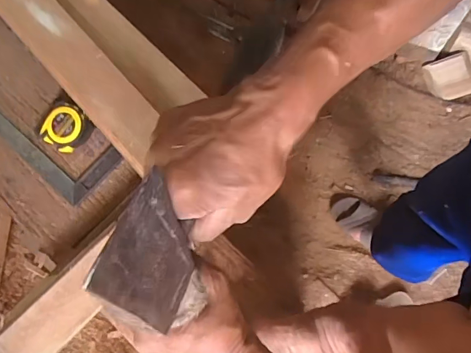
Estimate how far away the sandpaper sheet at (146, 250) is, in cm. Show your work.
Endpoints: (158, 168), (90, 292)
Physical size ≈ 8.6 cm
Size in pixels = √((158 − 90)² + (292 − 168)²) = 141 px
Focal length ≈ 420 px
Distance from the camera = focal length × physical size / size in pixels = 420 × 8.6 / 141 = 25.6 cm
